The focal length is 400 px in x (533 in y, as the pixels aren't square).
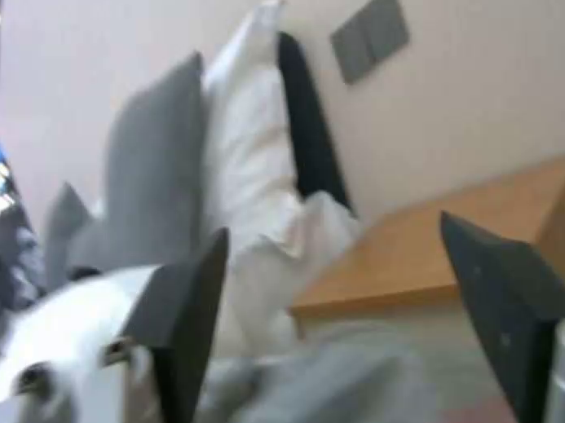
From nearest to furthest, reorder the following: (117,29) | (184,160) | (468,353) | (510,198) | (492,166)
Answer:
(468,353), (510,198), (492,166), (184,160), (117,29)

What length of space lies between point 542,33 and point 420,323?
0.403 meters

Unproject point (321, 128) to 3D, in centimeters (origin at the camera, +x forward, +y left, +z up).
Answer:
(94.1, -9.4, 14.8)

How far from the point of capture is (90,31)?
1.753 metres

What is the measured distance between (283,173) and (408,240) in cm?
32.4

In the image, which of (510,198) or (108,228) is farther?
(108,228)

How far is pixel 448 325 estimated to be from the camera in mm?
456

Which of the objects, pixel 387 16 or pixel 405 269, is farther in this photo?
pixel 387 16

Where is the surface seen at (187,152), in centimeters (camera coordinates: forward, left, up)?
(83.9, 19.8, 9.2)

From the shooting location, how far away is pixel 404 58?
76.4 centimetres

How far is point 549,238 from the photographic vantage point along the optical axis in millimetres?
440

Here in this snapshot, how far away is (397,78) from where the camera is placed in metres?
0.787

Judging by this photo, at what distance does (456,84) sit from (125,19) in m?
1.282

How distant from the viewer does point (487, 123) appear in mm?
680

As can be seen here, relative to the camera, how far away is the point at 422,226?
0.665m

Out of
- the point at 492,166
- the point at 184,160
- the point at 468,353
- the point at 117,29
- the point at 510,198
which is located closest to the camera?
the point at 468,353

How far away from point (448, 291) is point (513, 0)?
1.344ft

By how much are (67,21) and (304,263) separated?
1.687 metres

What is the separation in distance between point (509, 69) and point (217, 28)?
797 millimetres

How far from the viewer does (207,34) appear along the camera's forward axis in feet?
3.904

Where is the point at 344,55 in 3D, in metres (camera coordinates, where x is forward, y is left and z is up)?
(0.857, -0.136, 0.256)

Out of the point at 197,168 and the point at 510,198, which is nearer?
the point at 510,198

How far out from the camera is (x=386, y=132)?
837 mm
